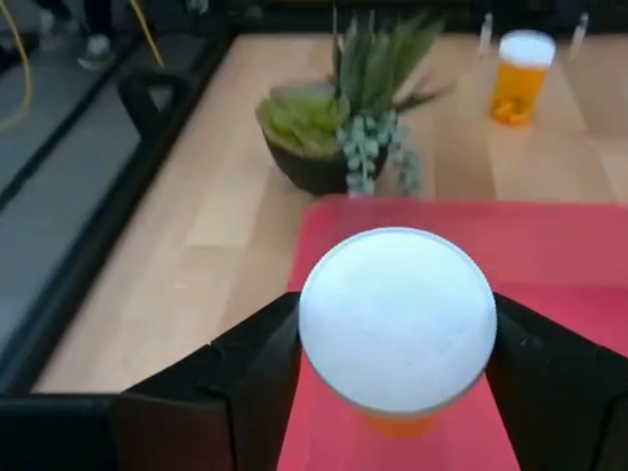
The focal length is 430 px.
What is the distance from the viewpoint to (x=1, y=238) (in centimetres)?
141.0

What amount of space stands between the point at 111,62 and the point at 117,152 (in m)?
0.716

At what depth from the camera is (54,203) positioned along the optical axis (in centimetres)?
149.2

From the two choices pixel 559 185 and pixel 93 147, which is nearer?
pixel 559 185

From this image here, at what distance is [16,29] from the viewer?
2.256 m

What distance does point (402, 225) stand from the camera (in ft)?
0.829

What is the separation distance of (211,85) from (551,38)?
1.266 ft

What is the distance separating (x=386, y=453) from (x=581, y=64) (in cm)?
43.4

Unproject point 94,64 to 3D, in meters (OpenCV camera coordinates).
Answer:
(-1.016, -0.798, 2.075)

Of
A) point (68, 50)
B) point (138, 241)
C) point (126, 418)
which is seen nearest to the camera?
point (126, 418)

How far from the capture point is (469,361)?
0.301 feet

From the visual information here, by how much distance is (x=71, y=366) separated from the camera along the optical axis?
274 millimetres

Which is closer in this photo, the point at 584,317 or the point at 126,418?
the point at 126,418

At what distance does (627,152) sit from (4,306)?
1.457 meters

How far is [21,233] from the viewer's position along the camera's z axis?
1418 millimetres

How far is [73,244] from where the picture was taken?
0.318 meters

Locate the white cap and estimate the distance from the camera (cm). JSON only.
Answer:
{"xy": [398, 318], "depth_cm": 9.8}

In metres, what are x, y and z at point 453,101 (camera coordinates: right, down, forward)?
(0.137, -0.132, 0.405)
